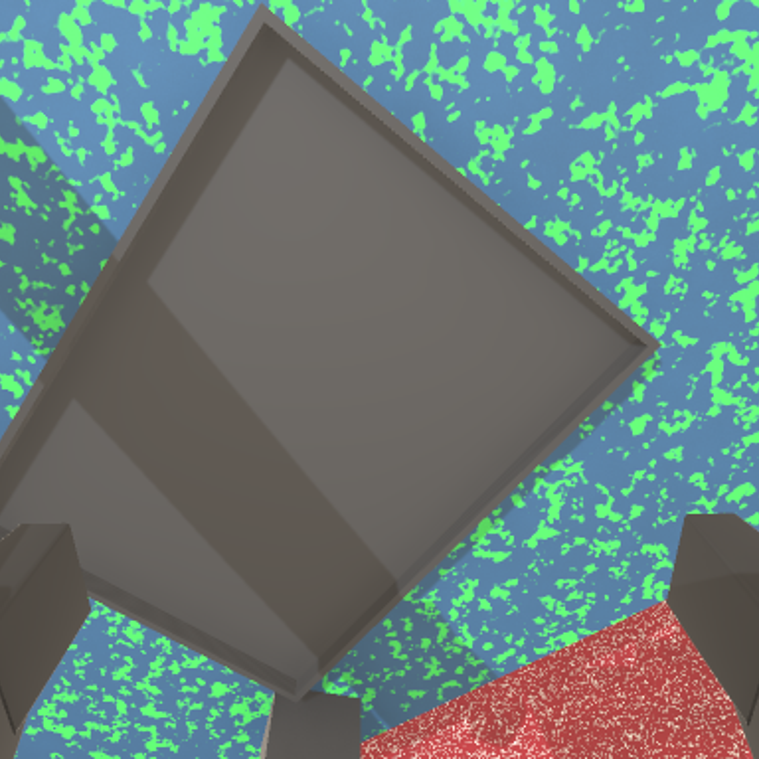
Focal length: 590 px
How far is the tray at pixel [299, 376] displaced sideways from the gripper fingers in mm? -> It's 27 mm left.
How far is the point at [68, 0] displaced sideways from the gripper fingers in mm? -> It's 90 mm left.
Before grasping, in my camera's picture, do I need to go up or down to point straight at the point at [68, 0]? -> Head up to aim at the point at [68, 0].
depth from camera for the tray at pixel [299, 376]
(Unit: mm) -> The tray at pixel [299, 376] sits about 218 mm away.
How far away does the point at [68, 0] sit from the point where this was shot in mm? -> The depth is 173 mm.
